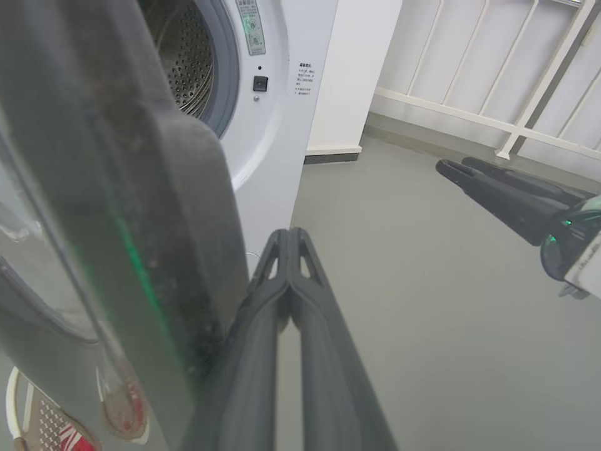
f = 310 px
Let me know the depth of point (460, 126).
174.2 centimeters
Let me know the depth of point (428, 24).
152.7 centimeters
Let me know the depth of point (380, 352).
68.5 centimeters
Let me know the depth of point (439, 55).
157.9 centimeters
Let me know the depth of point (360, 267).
88.5 centimeters
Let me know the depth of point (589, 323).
85.5 centimeters
